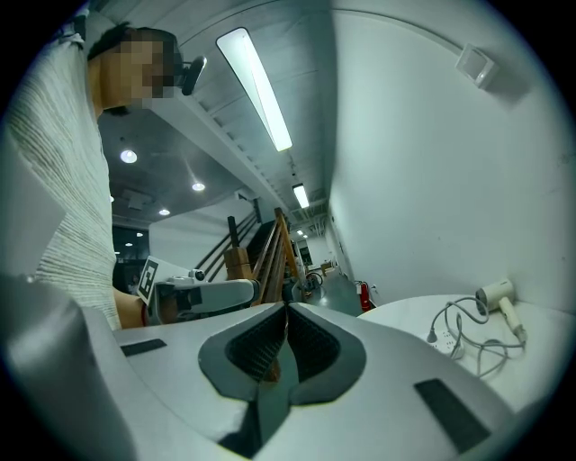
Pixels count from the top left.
What's the camera-distance offset of the spot at (226,176) beyond the spot at (324,155)? Round it.
Roughly 2 feet farther from the camera.

What's the camera-distance offset of the spot at (302,233) beyond the spot at (239,157)? Round it.
Roughly 10 feet farther from the camera.

How much distance separates the camera from the spot at (381,275)? Round it.
Approximately 4 feet.

